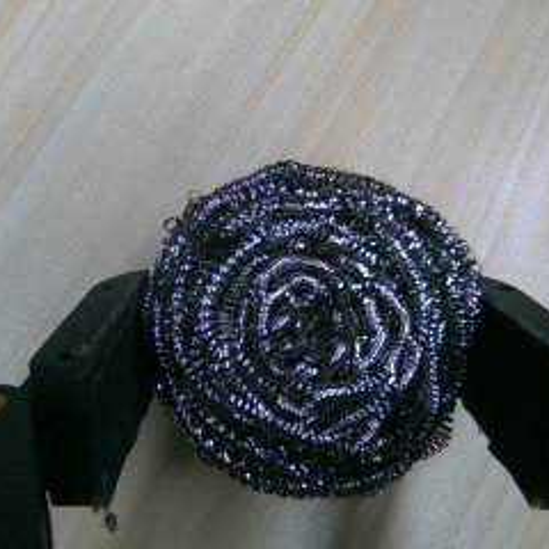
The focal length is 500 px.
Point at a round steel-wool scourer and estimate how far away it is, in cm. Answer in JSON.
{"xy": [312, 298], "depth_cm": 7.8}
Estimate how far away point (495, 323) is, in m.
0.084
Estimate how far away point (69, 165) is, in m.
0.120
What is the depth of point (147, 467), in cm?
10.9
